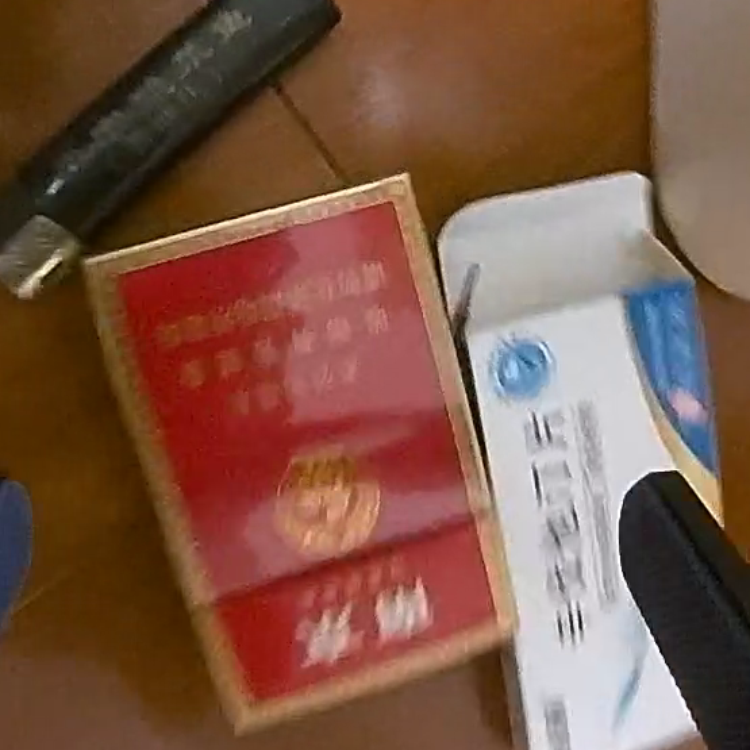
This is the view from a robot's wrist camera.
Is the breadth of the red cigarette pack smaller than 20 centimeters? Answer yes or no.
Yes
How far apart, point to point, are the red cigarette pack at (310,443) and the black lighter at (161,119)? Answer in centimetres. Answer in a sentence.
The black lighter lies at a distance from the red cigarette pack of about 6.8 centimeters.
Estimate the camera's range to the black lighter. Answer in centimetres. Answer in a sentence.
The picture puts the black lighter at a depth of 15.6 centimeters.
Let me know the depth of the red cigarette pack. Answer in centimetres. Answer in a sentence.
The camera is separated from the red cigarette pack by 15.6 centimeters.
